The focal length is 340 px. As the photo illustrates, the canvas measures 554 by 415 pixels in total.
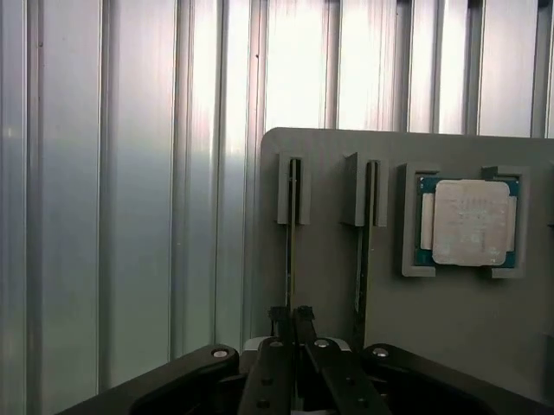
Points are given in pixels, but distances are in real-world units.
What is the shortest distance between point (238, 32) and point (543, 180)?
0.186 m

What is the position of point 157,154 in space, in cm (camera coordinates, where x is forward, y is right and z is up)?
(18.6, -6.5, 3.1)

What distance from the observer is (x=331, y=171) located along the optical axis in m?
0.181

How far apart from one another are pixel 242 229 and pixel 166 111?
7.7cm

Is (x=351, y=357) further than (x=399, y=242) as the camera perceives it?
No

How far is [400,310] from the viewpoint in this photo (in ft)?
0.601

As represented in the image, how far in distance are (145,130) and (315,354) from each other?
0.482 feet

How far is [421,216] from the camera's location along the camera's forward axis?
0.562 feet

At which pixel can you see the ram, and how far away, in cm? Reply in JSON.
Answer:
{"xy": [292, 221], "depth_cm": 15.9}

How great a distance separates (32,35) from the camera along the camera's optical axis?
0.183 meters

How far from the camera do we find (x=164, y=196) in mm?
187

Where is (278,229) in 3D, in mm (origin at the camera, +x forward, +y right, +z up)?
(182, 1, -9)

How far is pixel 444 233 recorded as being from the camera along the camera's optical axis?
0.170 meters

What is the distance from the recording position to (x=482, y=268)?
0.182 meters

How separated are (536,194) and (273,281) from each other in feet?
0.495

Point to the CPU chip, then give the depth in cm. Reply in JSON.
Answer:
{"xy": [468, 223], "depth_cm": 17.0}

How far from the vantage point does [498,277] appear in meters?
0.174
